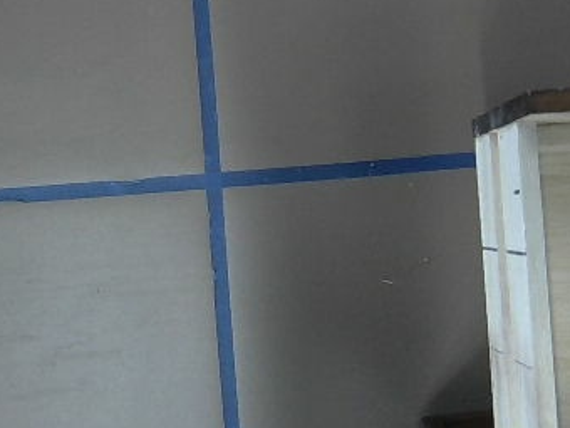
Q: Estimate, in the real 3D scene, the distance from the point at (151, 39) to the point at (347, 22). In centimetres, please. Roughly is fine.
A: 12 cm
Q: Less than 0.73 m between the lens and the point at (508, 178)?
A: Yes
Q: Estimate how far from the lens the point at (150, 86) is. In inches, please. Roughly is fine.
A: 19 in
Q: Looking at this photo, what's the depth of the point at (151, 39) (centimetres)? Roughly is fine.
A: 48 cm
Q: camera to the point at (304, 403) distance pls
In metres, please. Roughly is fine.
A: 0.51 m
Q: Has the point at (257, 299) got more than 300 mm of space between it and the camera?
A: Yes
